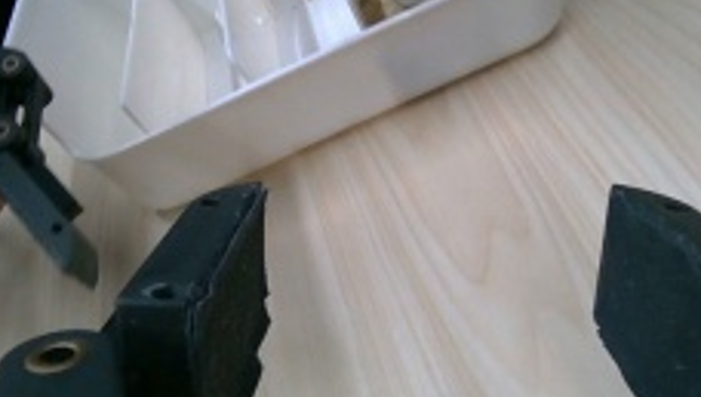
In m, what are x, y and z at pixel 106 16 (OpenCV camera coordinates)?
(-0.132, -0.099, 0.363)

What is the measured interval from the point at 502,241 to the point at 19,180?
0.157 m

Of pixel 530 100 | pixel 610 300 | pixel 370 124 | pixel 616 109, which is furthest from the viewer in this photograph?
pixel 370 124

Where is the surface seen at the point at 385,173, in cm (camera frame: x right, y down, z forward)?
(1.5, -1.1, 28.3)

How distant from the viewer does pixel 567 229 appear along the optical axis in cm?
23.2

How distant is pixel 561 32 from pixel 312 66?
11.5 centimetres

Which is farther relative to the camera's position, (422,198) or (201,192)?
(201,192)

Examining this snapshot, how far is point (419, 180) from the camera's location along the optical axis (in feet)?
0.895

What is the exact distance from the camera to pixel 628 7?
0.944 feet

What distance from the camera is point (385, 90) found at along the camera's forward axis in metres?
0.286

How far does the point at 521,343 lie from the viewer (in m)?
0.213

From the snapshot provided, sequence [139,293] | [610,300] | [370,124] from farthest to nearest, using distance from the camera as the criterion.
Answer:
[370,124], [610,300], [139,293]

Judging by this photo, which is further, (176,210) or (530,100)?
(176,210)

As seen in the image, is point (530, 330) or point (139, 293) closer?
point (139, 293)

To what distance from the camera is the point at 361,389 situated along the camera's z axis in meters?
0.225

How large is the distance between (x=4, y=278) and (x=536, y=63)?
0.278 metres

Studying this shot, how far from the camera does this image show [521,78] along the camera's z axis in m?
0.286

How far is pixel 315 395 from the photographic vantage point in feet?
0.758

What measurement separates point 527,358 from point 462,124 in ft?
0.362

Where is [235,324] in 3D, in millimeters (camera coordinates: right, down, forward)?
(-14, 16, 85)

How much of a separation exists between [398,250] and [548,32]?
0.393 ft

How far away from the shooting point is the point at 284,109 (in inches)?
11.06

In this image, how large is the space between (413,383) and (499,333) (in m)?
0.032
